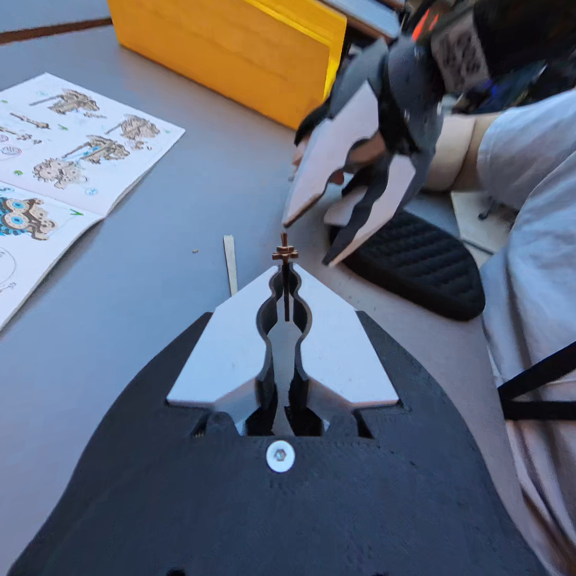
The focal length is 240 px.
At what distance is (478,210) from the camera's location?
88.06 inches

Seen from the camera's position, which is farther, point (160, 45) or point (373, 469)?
point (160, 45)

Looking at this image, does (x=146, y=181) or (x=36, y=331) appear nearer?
(x=36, y=331)

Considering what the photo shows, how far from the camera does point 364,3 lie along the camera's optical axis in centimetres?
149.1

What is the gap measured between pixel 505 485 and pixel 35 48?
0.602 meters

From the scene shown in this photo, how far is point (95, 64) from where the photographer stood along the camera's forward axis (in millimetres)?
285

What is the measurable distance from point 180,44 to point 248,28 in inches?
3.79

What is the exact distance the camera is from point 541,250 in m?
0.237

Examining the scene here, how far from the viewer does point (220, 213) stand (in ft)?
0.741

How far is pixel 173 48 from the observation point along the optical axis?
0.311 metres

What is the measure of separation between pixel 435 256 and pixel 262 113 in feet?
1.007

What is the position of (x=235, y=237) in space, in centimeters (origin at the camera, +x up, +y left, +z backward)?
(4.6, 4.8, -21.7)

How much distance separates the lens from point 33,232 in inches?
6.16

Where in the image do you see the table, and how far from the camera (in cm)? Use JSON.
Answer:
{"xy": [156, 280], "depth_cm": 17.3}

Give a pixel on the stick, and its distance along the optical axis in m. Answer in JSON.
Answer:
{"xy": [230, 265], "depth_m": 0.196}

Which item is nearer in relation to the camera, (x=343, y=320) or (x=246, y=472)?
(x=246, y=472)

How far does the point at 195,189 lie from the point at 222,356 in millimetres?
205

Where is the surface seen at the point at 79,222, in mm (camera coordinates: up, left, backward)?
(46, 148, -171)

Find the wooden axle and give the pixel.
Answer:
(284,274)

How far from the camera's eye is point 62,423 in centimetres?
12.0

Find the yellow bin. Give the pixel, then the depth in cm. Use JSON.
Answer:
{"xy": [224, 59], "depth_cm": 30.7}
